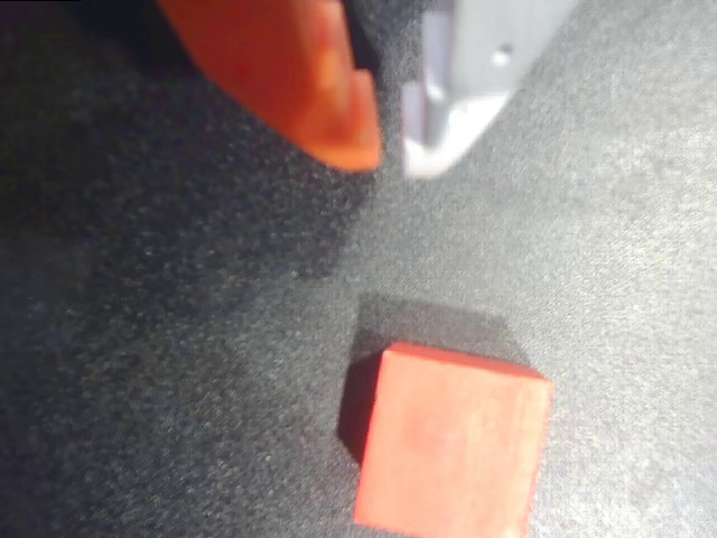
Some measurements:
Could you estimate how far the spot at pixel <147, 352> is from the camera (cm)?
That's 10.3cm.
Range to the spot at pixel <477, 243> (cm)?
Close to 10.9cm.
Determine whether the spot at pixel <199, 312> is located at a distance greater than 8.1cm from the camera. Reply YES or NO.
YES
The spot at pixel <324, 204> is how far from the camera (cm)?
About 10.7cm from the camera.
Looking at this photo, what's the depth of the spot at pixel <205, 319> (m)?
The depth is 0.104m.
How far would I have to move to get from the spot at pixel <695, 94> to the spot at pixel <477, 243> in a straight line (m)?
Somewhere around 0.042m.
